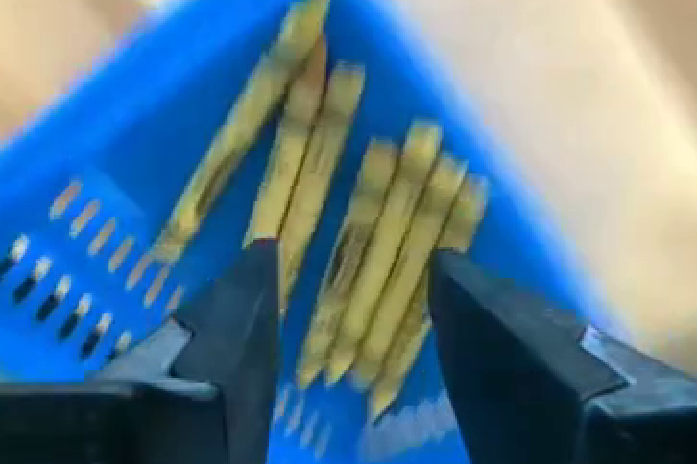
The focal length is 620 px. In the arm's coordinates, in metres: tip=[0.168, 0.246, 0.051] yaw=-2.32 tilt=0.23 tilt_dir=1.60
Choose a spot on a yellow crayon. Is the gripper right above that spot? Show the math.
Yellow crayon: pixel (379, 163)
Going straight down, the gripper lands at: (391, 124)
Error right in the image ≈ -0.002 m
Error up in the image ≈ -0.009 m
Image right, in the arm's axes = (cos(yaw), sin(yaw)) = (cos(-2.32), sin(-2.32)) = (-0.681, -0.732)
Image up, in the arm's axes = (-sin(yaw), cos(yaw)) = (0.732, -0.681)
Move = error right · image right + error up · image up = -0.002 · (-0.681, -0.732) + (-0.009) · (0.732, -0.681) = (-0.005, 0.008) m
New position = tip + move = (0.168, 0.246) + (-0.005, 0.008) = (0.163, 0.254) m
Distance to move = √((-0.005)² + 0.008²) = 0.009 m
Lined up (within 0.02 m)? 0.009 < 0.02, so yes
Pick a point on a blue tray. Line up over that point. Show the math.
Blue tray: pixel (156, 83)
Going straight down, the gripper lands at: (391, 124)
Error right in the image ≈ -0.055 m
Error up in the image ≈ 0.014 m
Image right, in the arm's axes = (cos(yaw), sin(yaw)) = (cos(-2.32), sin(-2.32)) = (-0.681, -0.732)
Image up, in the arm's axes = (-sin(yaw), cos(yaw)) = (0.732, -0.681)
Move = error right · image right + error up · image up = -0.055 · (-0.681, -0.732) + 0.014 · (0.732, -0.681) = (0.048, 0.031) m
New position = tip + move = (0.168, 0.246) + (0.048, 0.031) = (0.216, 0.277) m
Distance to move = √(0.048² + 0.031²) = 0.057 m
Lined up to begin with (within 0.02 m)? 0.057 ≥ 0.02, so no
